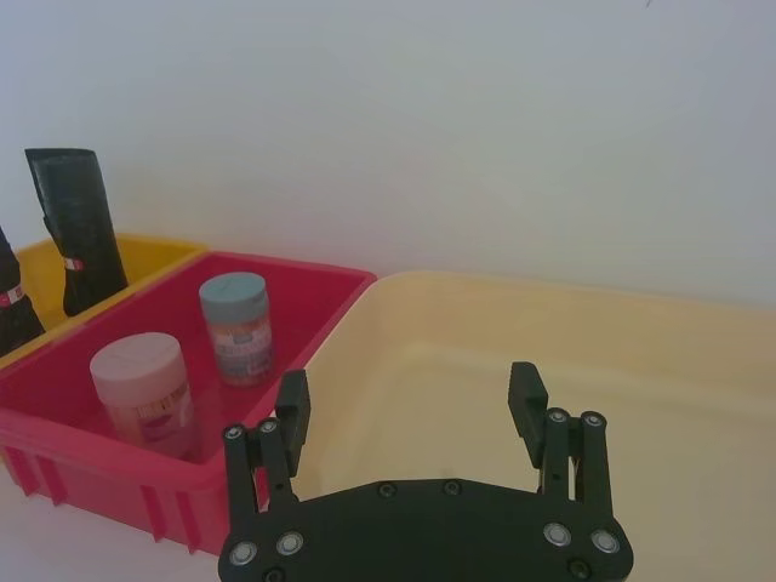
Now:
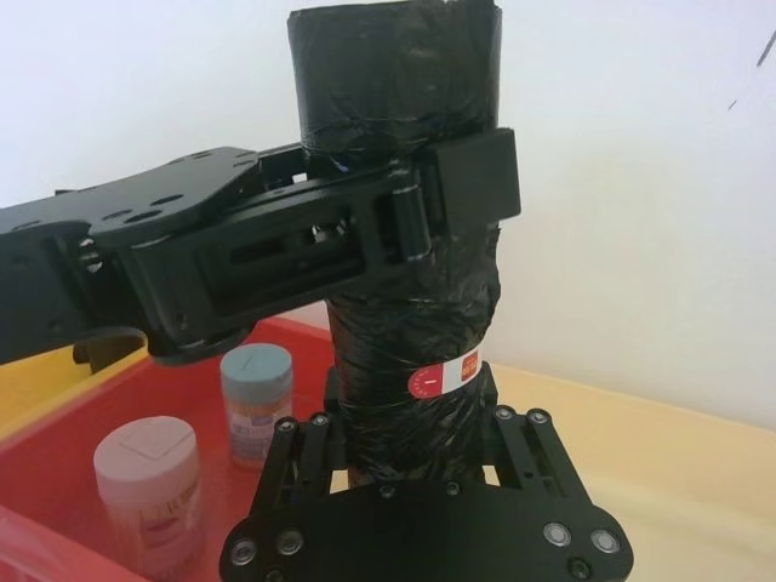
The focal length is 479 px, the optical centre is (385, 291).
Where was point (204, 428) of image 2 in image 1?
[193, 359]
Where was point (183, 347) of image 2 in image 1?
moved
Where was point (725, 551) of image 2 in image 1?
[668, 412]
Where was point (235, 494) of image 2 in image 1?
[226, 407]
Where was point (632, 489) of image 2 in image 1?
[588, 373]
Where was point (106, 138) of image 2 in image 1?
[67, 100]
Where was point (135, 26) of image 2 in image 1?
out of view
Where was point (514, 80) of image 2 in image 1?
out of view
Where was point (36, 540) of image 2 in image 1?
[47, 431]
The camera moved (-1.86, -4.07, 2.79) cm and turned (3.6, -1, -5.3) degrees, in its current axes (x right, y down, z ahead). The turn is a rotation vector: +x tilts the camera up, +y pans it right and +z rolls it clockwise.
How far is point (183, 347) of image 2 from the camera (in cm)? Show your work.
In image 1: it moved, so can't triangulate
Depth by eye ≈ 8.0 cm
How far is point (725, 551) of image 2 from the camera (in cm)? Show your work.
In image 1: (668, 412)
Lens distortion: small
Corrected for the turn = (668, 412) rotated by (-3.6, 1, 5.3) degrees = (671, 473)
Parallax in y = 473 - 551 = -78 px
Pixels from centre = 473 - 291 = 182 px
Depth = (focal length × move down - pixels from centre × move ahead) / parallax = (479 × (-4.07) - 182 × 2.79) / (-78) = (-1949.53 - 507.78) / (-78) = -2457.31 / (-78) = 31.5 cm
